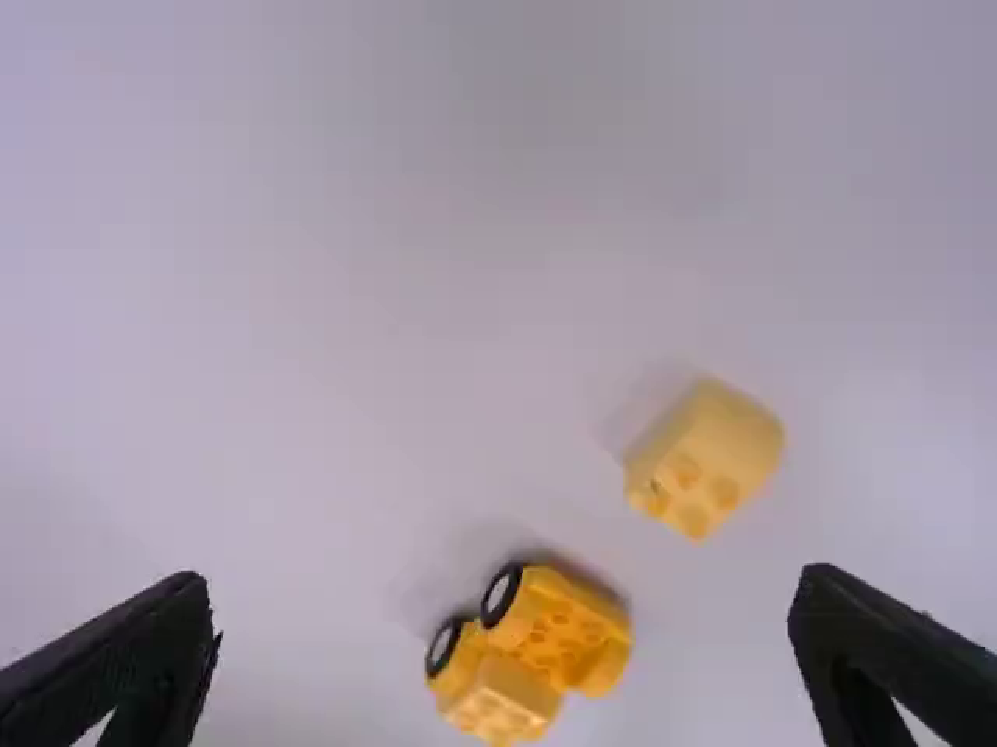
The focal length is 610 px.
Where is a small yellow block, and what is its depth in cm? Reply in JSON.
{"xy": [714, 450], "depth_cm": 19.1}
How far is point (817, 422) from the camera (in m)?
0.204
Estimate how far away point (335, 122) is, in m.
0.177
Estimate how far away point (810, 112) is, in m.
0.158
